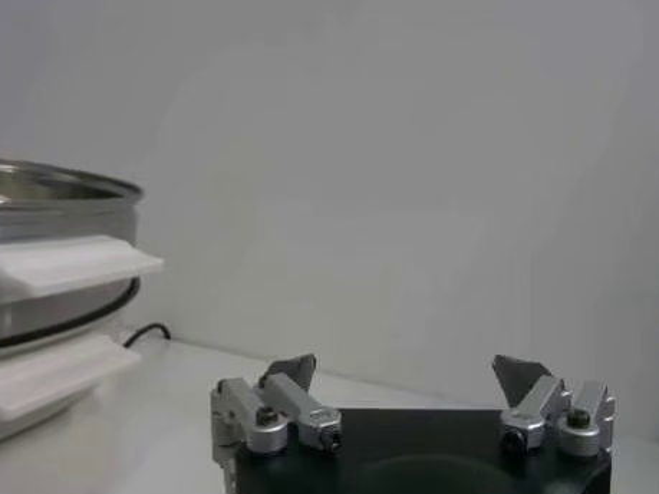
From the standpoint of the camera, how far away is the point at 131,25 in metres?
0.612

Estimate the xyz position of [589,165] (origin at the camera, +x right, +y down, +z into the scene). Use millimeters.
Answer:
(264, -83, 451)

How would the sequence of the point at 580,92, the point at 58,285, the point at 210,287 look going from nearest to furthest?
1. the point at 58,285
2. the point at 580,92
3. the point at 210,287

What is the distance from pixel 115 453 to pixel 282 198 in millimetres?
306

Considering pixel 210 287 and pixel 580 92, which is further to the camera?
pixel 210 287

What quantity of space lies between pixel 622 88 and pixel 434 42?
0.194 m

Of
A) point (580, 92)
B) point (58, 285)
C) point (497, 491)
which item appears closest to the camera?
point (497, 491)

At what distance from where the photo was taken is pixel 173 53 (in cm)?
59.6

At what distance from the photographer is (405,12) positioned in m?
0.491

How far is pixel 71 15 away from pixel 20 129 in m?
0.165

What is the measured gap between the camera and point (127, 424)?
45.4 centimetres

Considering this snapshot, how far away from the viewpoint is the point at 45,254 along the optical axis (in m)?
0.240

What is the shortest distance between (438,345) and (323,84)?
0.325 meters

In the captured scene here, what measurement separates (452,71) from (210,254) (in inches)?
14.20

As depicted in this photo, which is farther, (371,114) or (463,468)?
(371,114)

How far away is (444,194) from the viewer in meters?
0.504

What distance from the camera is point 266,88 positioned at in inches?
22.09

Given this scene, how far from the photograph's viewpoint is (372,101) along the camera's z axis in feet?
1.697

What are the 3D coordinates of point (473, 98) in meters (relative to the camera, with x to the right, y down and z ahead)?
(0.151, -0.156, 0.480)

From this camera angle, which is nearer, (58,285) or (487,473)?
(487,473)

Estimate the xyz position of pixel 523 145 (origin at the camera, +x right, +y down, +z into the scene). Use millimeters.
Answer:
(201, -105, 469)

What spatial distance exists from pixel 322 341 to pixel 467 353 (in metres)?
0.174

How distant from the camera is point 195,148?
605 millimetres
